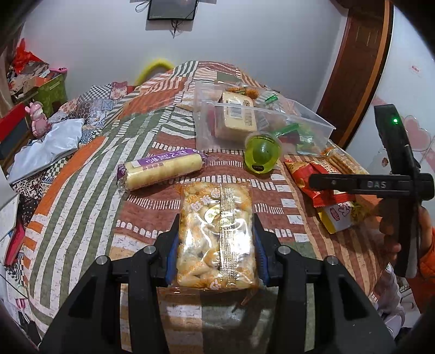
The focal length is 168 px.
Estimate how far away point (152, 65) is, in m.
1.176
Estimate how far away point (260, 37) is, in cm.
119.4
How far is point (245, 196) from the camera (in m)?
0.112
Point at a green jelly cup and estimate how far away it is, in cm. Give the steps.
Pixel: (262, 155)
Edges: (263, 131), (263, 174)
Apparent size = 174 - 131 = 43 px
Physical size ≈ 5.6 cm
Depth = focal length × physical size / apparent size = 168 × 5.6 / 43 = 21.9 cm
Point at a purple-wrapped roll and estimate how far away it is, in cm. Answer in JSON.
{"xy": [162, 170], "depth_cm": 17.2}
